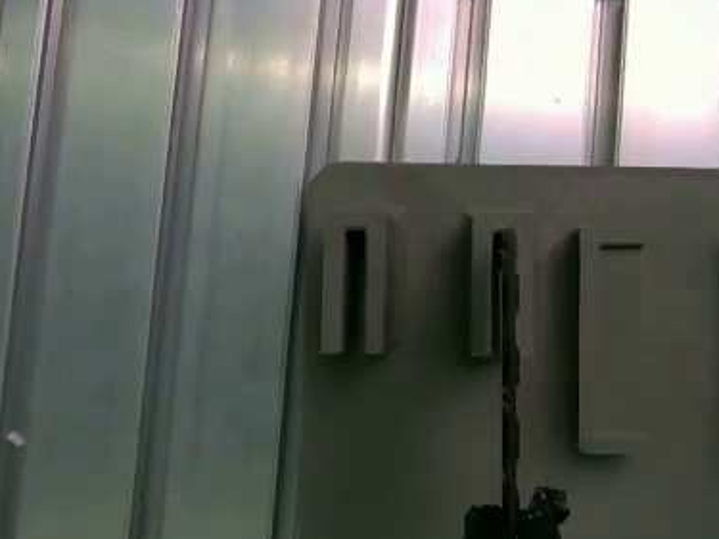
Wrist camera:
Check: the spot at pixel (445, 6) nearer than 20 inches to camera?
Answer: yep
The spot at pixel (445, 6) to the spot at pixel (257, 221), how far in inches? Say it as you would aloud.
Answer: three inches
Checking: how far is the spot at pixel (87, 89) from my camera right now in inches? Say it as you would aloud.
Answer: nine inches
How far back from the lens is the spot at pixel (275, 217) in inches? Say it as you would aloud.
Answer: nine inches
From where this photo was taken, how far away is the spot at pixel (236, 522) in inches? Say it as you would aloud.
Answer: nine inches
Can you estimate how far the spot at pixel (236, 522) is from the spot at pixel (275, 217) in inches? Say it as you would aloud.
Answer: three inches
